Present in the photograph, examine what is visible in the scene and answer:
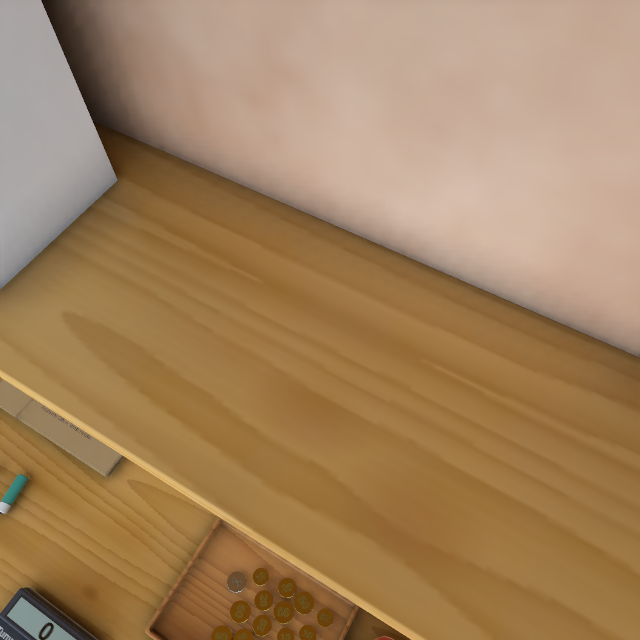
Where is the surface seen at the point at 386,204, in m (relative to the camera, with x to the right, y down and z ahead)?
(0.041, -0.072, 0.348)

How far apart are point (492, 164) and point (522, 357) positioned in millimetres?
117

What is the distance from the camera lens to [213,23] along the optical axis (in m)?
0.310

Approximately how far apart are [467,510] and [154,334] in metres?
0.207

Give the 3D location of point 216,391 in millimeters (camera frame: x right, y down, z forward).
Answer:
(-60, 41, 323)

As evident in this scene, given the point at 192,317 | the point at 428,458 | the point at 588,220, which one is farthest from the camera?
the point at 192,317

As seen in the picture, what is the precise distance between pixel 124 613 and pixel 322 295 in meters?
0.520

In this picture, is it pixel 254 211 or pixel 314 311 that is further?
pixel 254 211

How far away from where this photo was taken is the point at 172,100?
380mm

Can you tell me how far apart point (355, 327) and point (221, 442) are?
10.6 centimetres

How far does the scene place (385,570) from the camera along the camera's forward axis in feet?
0.893

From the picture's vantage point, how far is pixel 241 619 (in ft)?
2.113

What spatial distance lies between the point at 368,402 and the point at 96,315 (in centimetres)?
17.9

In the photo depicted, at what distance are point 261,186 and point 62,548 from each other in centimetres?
55.3

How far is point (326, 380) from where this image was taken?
326 mm

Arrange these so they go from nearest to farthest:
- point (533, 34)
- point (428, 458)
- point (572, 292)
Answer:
point (533, 34) < point (428, 458) < point (572, 292)

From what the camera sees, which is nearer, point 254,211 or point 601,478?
point 601,478

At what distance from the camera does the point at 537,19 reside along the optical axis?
22.1 cm

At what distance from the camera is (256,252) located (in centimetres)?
37.7

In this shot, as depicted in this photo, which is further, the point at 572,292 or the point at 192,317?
the point at 192,317

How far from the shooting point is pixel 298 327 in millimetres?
346

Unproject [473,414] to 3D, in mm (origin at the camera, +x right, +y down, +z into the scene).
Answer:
(86, 53, 314)

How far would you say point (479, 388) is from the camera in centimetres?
32.3
